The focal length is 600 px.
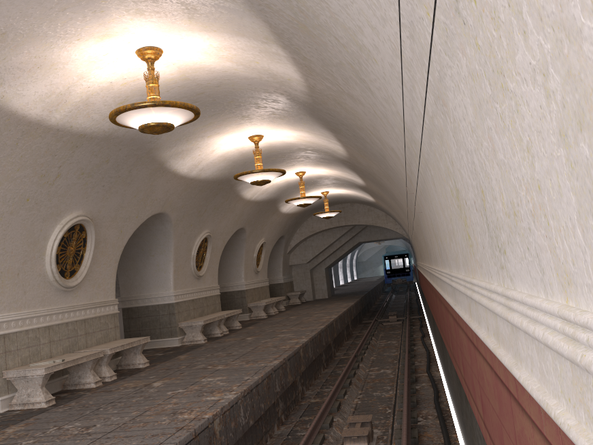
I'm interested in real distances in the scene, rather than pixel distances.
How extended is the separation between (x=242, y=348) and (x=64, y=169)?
5.05 m

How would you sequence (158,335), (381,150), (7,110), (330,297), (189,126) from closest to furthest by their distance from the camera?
1. (7,110)
2. (381,150)
3. (189,126)
4. (158,335)
5. (330,297)

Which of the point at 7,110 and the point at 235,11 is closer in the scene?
the point at 235,11

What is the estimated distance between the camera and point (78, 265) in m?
9.67

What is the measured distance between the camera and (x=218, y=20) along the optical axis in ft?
19.0

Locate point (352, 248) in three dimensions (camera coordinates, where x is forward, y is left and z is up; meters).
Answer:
(28.51, -2.65, -1.21)

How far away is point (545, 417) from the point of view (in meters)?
1.55

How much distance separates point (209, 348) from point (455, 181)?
34.0 feet

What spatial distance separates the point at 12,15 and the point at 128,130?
350 centimetres

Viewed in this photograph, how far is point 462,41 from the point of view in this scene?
151cm

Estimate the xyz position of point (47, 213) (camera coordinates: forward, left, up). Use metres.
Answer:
(8.57, 3.54, 0.12)

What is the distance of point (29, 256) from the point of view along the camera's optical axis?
27.6 ft

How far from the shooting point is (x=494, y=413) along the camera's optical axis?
276cm

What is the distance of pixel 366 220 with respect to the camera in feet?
83.4

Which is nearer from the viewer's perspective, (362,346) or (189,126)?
(189,126)

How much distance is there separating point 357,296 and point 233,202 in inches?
480

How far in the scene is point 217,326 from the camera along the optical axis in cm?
1483

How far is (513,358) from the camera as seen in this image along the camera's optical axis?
185cm

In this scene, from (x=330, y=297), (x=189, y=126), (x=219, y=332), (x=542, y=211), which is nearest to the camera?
(x=542, y=211)

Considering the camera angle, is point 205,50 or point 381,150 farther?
point 381,150

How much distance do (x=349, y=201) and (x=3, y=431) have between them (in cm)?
1911

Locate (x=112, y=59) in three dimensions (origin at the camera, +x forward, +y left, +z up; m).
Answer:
(6.82, 2.08, 1.84)

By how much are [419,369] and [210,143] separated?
257 inches
